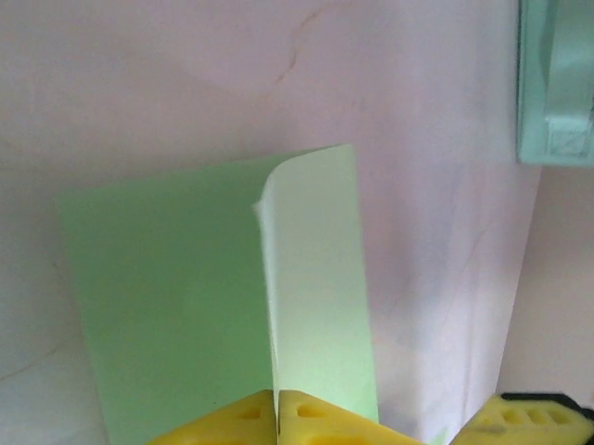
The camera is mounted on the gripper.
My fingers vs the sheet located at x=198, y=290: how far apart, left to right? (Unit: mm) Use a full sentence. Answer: I need to move sideways to line up with the sheet located at x=198, y=290, and the move is 23 millimeters left.
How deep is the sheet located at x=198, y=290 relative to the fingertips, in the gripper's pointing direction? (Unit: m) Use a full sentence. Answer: The fingertips would come level with the sheet located at x=198, y=290 after a forward move of 0.035 meters.
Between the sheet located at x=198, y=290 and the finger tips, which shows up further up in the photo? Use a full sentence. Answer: In the photo, the sheet located at x=198, y=290 appears further up.
